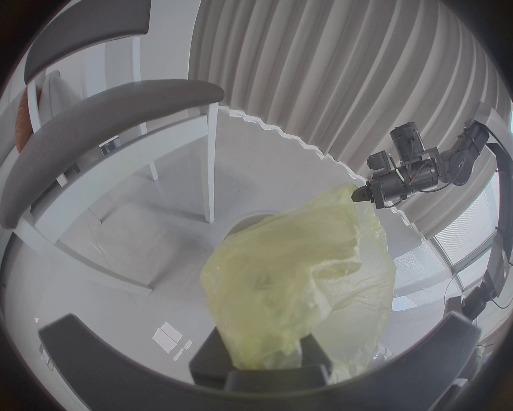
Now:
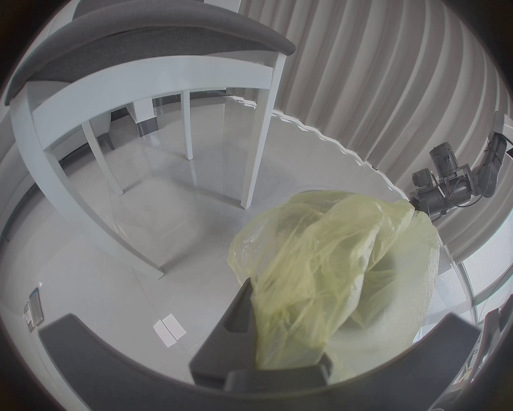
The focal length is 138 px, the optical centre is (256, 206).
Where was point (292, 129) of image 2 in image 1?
[254, 130]
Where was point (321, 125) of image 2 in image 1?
[282, 122]
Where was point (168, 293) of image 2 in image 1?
[159, 304]
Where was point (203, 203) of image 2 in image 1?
[173, 223]
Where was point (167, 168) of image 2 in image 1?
[136, 192]
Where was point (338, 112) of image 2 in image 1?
[297, 110]
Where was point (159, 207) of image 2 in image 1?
[136, 233]
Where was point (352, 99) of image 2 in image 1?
[311, 95]
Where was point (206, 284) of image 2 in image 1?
[187, 292]
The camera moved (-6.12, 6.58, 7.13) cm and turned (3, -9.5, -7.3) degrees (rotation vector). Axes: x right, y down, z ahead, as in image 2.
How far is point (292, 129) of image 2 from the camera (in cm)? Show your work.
Match in image 1: (254, 130)
Lens distortion: too large to triangulate
Estimated depth ≈ 110.1 cm
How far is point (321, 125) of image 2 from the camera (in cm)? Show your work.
Match in image 1: (282, 122)
Lens distortion: too large to triangulate
Estimated depth ≈ 111.5 cm
